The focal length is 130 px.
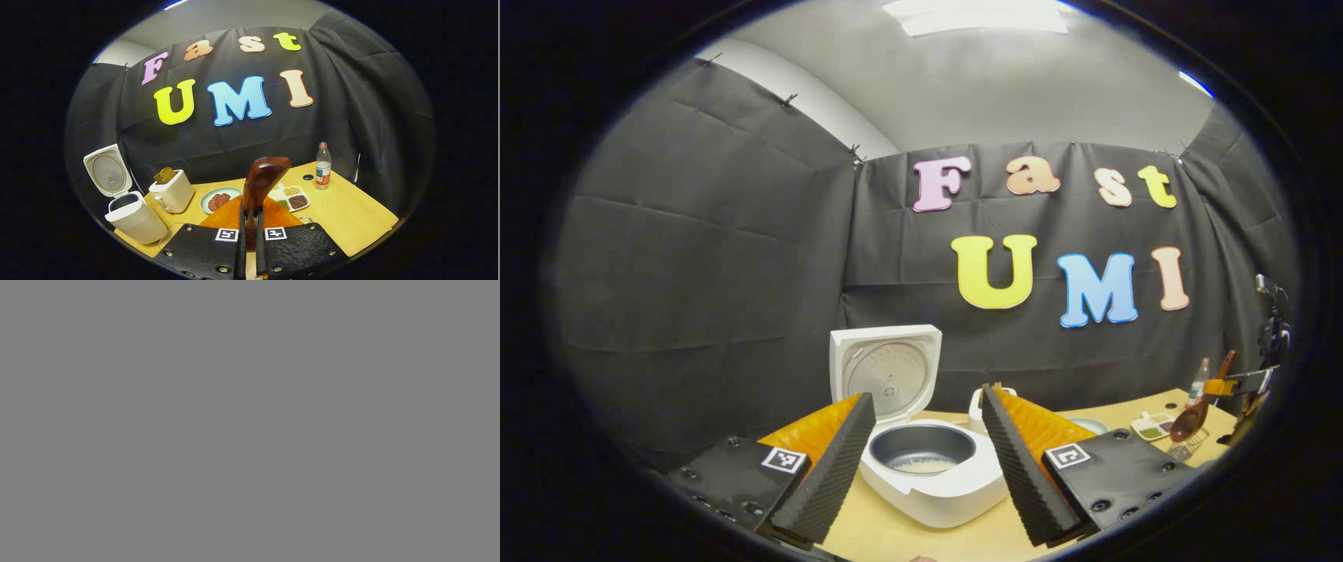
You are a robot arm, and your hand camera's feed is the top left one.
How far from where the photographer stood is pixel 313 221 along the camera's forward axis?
27.7 centimetres

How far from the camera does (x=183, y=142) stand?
2.346 ft

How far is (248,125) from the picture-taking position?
722mm

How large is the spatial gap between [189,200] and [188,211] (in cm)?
9.3

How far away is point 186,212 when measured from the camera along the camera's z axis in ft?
1.361

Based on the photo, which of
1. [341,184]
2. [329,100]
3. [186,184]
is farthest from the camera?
[329,100]

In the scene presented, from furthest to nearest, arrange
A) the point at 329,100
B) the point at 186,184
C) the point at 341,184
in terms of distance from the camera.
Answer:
the point at 329,100
the point at 186,184
the point at 341,184

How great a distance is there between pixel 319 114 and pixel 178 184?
3.001 feet

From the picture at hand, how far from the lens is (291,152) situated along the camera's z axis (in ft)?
2.497

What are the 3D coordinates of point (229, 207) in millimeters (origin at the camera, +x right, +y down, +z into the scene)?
(-20, 72, 104)

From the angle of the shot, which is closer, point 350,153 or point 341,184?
point 341,184

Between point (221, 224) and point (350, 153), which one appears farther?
point (350, 153)

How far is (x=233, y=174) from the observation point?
773 millimetres

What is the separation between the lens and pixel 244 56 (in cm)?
64.3

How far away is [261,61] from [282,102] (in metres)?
0.350

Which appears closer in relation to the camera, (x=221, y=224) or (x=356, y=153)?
(x=221, y=224)

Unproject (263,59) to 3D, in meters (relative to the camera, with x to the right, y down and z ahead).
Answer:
(0.084, -0.618, 0.652)

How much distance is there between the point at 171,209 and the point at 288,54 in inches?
48.55

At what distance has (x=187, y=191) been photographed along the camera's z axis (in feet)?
1.684

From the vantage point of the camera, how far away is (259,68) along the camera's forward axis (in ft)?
2.179

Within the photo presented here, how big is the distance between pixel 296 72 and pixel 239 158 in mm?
740

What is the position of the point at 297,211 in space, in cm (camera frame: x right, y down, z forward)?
(16.6, 27.7, 35.2)

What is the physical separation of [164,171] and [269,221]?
541 mm
